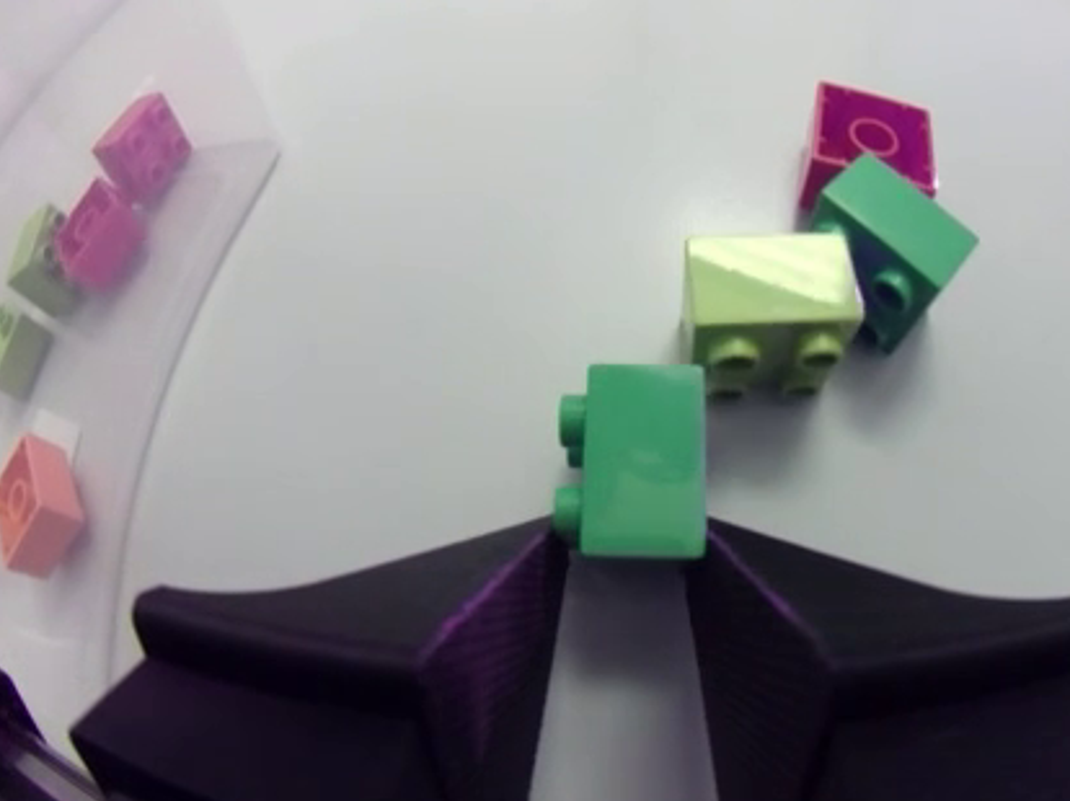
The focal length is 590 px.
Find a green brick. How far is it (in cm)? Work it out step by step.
Position in the image: (629, 515)
Opposite edges: (629, 365), (629, 556)
Size in the image = 556 - 365 = 191 px
Physical size ≈ 2.9 cm
Depth = focal length · physical size / size in the image = 590 · 2.9 / 191 = 9.0 cm
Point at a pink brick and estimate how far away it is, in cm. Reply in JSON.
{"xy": [869, 122], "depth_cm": 13.1}
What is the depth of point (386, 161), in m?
0.16
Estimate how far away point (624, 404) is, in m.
0.09
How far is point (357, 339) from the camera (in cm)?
13.9
